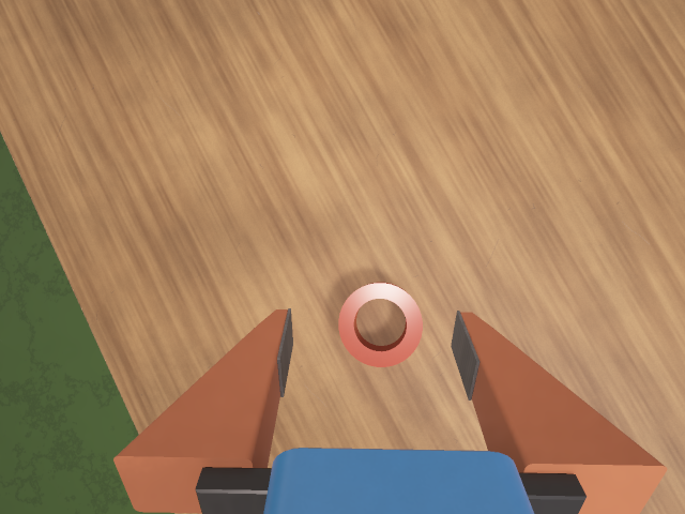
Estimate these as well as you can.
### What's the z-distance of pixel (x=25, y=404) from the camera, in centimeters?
about 104.9 cm

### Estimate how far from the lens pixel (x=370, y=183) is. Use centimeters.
about 26.7 cm

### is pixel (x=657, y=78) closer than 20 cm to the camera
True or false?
false

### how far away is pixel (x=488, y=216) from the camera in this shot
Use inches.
about 10.1 in

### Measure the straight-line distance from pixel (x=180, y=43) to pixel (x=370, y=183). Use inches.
about 6.7 in

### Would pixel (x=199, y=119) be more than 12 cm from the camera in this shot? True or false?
true

